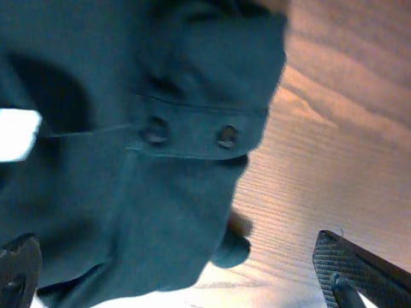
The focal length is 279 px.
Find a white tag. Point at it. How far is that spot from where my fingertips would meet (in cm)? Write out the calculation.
Where the fingertips would meet: at (174, 255), depth ≈ 9.5 cm
White tag: at (13, 135), depth ≈ 20.2 cm
Forward = object depth − fingertip depth = 20.2 − 9.5 = 10.7 cm
Right of the fingertips ≈ -11.8 cm
Down from the fingertips ≈ -4.7 cm
Distance = √(forward² + right² + down²) = √(10.7² + (-11.8)² + (-4.7)²) = 16.6 cm
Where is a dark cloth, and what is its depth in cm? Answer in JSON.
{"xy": [92, 172], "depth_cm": 20.8}
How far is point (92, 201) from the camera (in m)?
0.214
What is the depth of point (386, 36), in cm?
19.4
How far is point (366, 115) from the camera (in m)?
0.218
